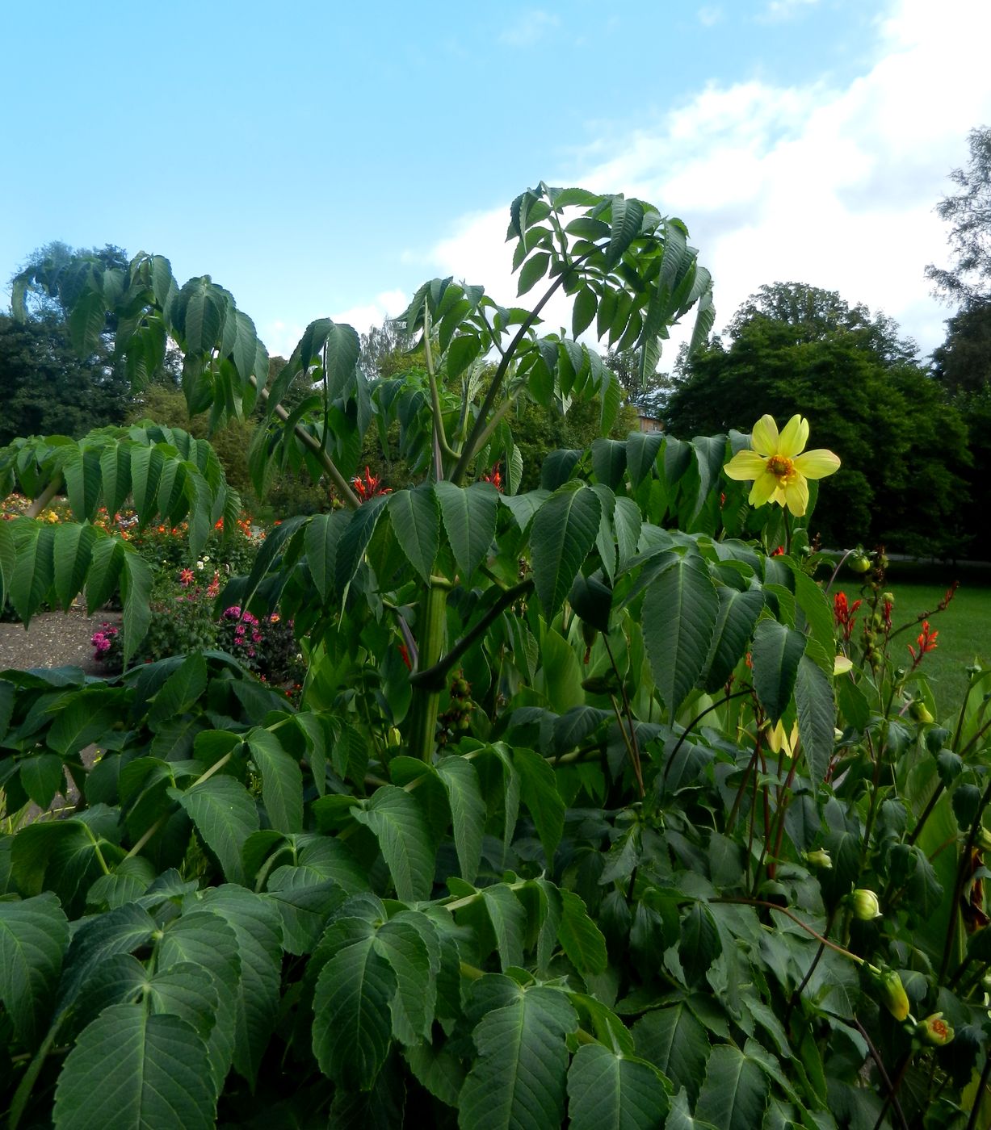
Operator: distance from camera to the green leaf at pixel column 254, row 969?
A: 111.0 cm
B: 165.6 cm
C: 74.4 cm
Robot: C
Operator: What is the depth value of the thick green stem?
A: 406.0 cm
B: 124.8 cm
C: 225.1 cm
Robot: B
Operator: Where along the depth axis is the serrated leaf at pixel column 352, row 1007, counting from the camera?
A: 296.0 cm
B: 145.3 cm
C: 71.3 cm
Robot: C
Operator: which is deeper the spot at column 760, row 462 or the spot at column 658, row 927
A: the spot at column 658, row 927
B: the spot at column 760, row 462
Robot: B
